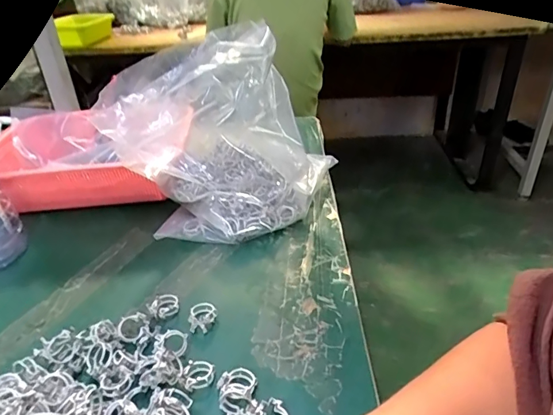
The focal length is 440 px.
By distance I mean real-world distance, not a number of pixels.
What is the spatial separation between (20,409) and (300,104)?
1079mm

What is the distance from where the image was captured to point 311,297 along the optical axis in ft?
1.481

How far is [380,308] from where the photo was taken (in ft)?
4.477

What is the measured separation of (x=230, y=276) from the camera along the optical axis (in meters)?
0.485

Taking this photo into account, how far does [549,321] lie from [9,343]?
46.6 centimetres

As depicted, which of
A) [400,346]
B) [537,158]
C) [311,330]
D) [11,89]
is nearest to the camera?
[311,330]

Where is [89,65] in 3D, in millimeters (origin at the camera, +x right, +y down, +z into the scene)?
(-711, -542, 1677)

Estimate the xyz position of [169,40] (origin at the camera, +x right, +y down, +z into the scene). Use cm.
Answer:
(-34.7, -54.1, 142.6)

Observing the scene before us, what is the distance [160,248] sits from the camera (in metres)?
0.540

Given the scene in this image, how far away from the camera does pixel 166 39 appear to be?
143.6 cm

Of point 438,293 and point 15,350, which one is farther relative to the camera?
point 438,293

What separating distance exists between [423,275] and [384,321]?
293mm

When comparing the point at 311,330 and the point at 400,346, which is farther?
the point at 400,346

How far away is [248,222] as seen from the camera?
531 millimetres

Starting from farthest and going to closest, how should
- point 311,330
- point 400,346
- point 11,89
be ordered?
point 11,89, point 400,346, point 311,330

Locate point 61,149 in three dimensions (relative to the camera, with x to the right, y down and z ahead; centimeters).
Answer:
(-34.6, -9.3, 70.7)

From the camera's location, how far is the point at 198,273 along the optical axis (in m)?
0.497

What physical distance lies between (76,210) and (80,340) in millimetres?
264

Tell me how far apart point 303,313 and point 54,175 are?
0.383 meters

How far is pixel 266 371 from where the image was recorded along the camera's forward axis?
383mm

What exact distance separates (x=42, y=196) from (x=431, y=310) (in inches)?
46.37

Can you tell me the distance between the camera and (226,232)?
1.738 ft

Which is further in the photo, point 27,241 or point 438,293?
point 438,293
